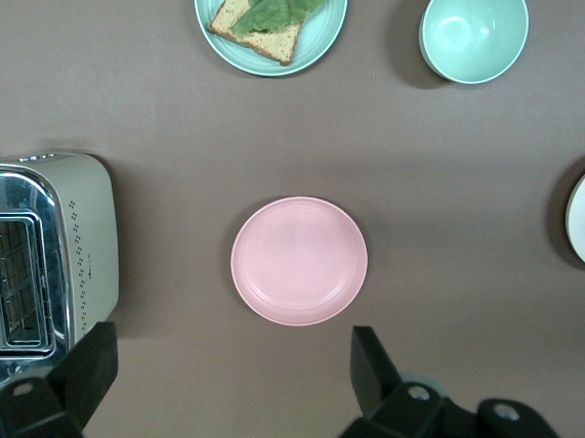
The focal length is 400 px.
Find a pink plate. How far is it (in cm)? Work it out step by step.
Pixel: (299, 251)
Endpoints: (232, 260), (367, 260)
Apparent size = 367 - 232 = 135 px
Real size: about 20.0 cm
Depth = focal length * real size / apparent size = 400 * 20.0 / 135 = 59.3 cm
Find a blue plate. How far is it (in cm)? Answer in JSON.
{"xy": [322, 28], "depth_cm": 53.1}
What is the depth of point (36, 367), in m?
0.431
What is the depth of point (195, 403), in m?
0.645
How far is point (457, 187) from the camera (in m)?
0.587
